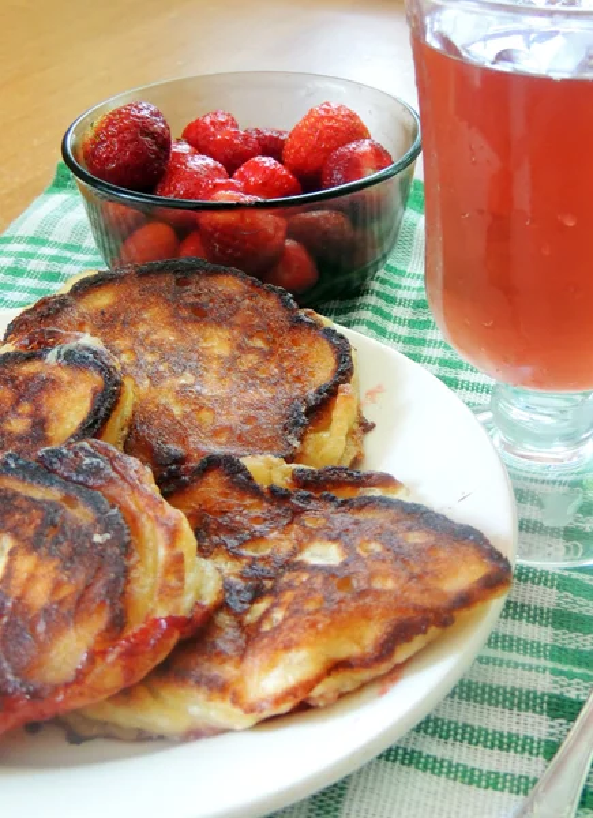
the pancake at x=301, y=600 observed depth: 326 millimetres
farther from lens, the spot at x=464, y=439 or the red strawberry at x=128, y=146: the red strawberry at x=128, y=146
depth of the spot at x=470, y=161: 365 millimetres
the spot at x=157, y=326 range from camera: 419 millimetres
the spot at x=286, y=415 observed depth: 390 millimetres
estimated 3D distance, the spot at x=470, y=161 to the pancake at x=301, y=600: 128 millimetres
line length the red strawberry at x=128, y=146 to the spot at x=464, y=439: 175 millimetres
